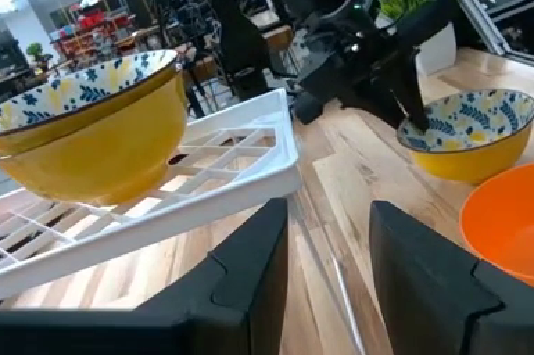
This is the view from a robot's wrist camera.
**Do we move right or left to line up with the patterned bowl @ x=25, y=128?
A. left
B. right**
A.

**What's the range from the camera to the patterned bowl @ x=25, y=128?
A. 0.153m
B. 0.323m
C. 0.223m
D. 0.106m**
C.

